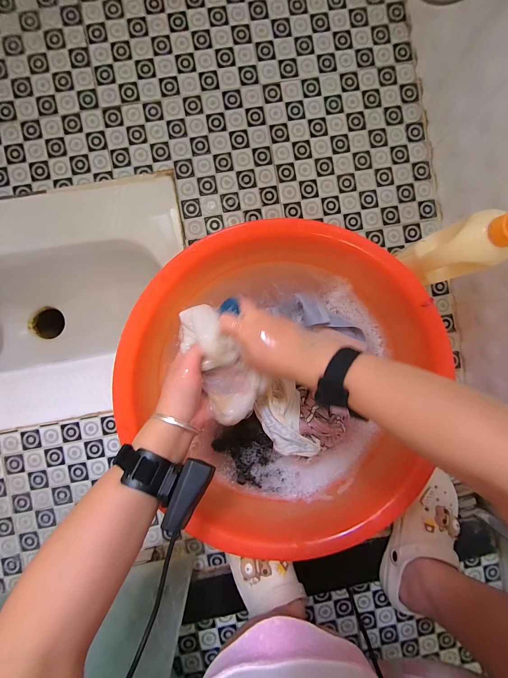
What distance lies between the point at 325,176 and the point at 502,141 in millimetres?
250

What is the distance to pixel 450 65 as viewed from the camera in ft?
1.376

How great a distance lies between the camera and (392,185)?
0.500 m

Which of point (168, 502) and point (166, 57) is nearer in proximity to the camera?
point (168, 502)

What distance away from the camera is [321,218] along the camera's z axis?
497mm

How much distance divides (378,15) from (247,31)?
0.239m

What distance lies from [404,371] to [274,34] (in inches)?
24.93

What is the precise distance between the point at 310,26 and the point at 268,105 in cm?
16.3

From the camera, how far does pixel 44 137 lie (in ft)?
1.557

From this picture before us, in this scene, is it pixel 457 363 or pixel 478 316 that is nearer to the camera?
pixel 478 316

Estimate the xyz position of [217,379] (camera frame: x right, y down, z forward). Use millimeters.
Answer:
(-48, 52, 348)

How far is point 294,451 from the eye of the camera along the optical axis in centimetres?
40.6

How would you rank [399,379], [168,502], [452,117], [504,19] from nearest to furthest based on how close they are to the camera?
[399,379], [168,502], [504,19], [452,117]

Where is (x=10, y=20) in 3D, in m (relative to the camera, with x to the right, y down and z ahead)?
(-0.425, -0.554, 0.468)

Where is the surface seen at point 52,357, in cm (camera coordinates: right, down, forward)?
(-47.8, 4.4, 63.6)

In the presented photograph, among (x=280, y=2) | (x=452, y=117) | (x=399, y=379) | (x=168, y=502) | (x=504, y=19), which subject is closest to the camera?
(x=399, y=379)

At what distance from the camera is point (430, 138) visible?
0.488m

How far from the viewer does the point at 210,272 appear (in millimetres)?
394

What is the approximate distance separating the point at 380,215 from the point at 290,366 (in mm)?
382

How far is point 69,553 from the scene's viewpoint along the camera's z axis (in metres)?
0.223

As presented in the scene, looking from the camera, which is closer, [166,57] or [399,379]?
[399,379]

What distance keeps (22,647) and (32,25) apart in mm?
847

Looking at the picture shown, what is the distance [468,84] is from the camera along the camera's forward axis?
15.84 inches
